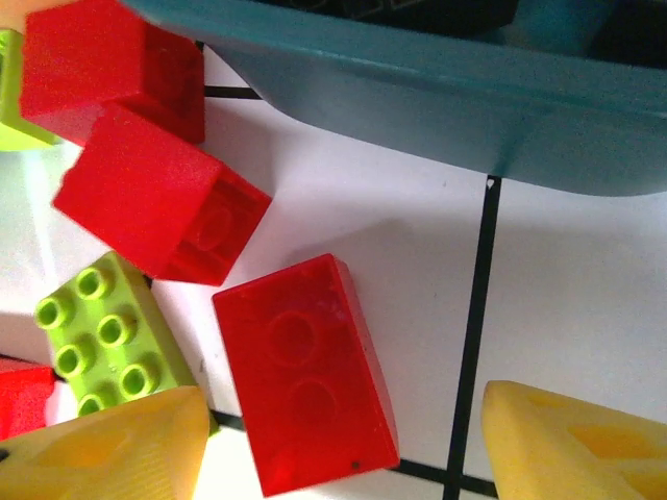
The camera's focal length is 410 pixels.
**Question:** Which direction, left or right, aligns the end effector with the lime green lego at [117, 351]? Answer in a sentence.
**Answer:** Aligning the TCP with the lime green lego at [117, 351] requires a shift to the left.

